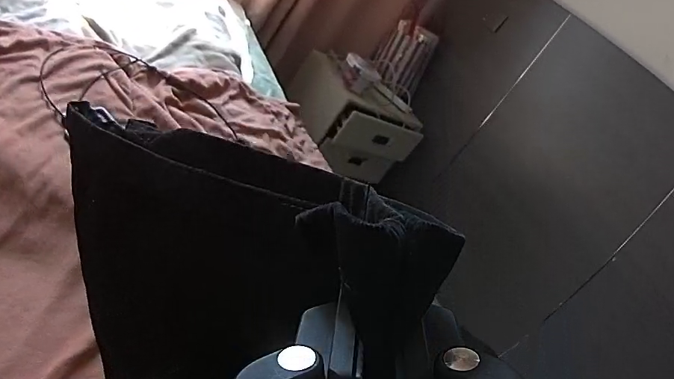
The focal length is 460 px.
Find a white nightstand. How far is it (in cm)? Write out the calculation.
Position in the image: (360, 132)
Endpoints: (291, 83), (400, 161)
Size in pixels = √((400 − 291)² + (161 − 83)²) = 134 px
True size ≈ 52.3 cm
Depth = focal length × true size / size in pixels = 460 × 52.3 / 134 = 179.5 cm
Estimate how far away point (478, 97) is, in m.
1.729
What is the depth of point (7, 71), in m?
0.572
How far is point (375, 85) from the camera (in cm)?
171.6
